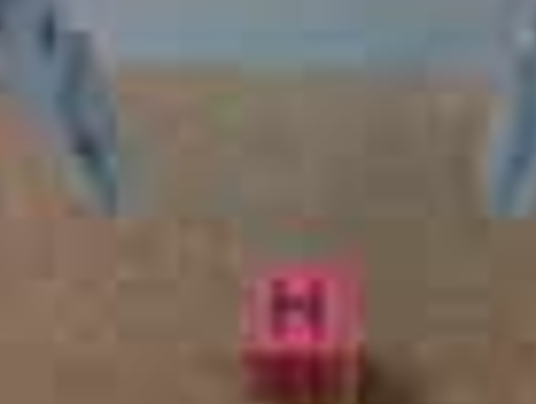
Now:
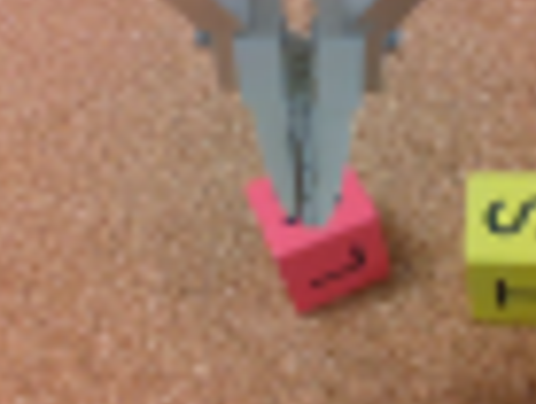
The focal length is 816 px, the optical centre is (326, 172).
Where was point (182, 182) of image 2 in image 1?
[7, 315]
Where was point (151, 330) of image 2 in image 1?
out of view
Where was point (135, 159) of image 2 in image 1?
out of view
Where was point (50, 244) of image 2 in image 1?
out of view
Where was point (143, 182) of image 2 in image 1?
out of view
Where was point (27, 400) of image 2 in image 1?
out of view
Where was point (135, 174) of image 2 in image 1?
out of view
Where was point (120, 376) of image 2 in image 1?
out of view
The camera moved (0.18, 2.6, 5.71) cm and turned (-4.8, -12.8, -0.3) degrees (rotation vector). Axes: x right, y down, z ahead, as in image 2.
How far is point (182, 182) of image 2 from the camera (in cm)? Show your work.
Same point in image 1: (7, 315)
Lens distortion: small
Corrected for the turn = (7, 315) rotated by (4.8, 12.8, 0.3) degrees = (205, 238)
Shift in y = 238 − 182 = 56 px
Pixels from centre = 238 − 172 = 66 px
Depth = (focal length × move down − pixels from centre × move ahead) / shift = (816 × 2.6 − 66 × 5.71) / 56 = (2121.6 − 376.86) / 56 = 1744.74 / 56 = 31.2 cm
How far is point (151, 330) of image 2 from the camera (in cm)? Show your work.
Same point in image 1: out of view, so can't triangulate
Depth ≈ 27.8 cm
